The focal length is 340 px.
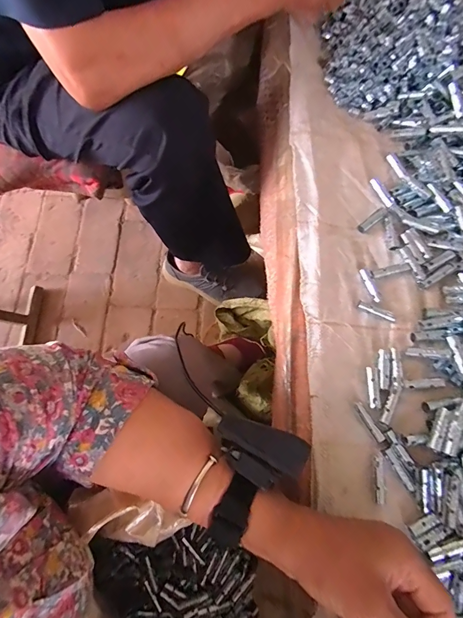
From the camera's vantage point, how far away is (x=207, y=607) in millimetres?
408

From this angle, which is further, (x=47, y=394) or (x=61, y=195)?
(x=61, y=195)

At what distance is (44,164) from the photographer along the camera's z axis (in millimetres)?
668

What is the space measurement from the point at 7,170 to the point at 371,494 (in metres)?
0.797

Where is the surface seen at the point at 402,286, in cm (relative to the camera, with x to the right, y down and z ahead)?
(18.3, -2.4, 36.2)

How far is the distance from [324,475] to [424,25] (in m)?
0.509

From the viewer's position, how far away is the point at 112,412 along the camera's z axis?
0.874 ft

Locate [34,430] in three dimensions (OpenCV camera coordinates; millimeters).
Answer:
(-130, 80, 224)

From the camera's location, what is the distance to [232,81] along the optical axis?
0.711 m

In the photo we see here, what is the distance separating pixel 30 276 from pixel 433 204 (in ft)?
2.914

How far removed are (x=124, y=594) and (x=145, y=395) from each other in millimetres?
349

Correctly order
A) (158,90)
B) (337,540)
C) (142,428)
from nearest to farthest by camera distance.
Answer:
(337,540) → (142,428) → (158,90)

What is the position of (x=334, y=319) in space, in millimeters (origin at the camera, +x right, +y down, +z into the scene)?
(106, 11, 348)

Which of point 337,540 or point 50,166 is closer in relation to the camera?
point 337,540

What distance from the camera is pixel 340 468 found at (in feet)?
1.015

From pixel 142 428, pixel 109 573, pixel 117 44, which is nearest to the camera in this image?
pixel 142 428

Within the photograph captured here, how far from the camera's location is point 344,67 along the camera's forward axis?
0.433m

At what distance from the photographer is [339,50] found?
44.3 cm

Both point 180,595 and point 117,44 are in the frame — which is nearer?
point 117,44

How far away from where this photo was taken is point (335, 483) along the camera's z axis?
0.306 meters

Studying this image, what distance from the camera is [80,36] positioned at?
33.9 centimetres

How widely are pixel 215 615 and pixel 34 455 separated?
1.161 ft

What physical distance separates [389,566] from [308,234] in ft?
0.967
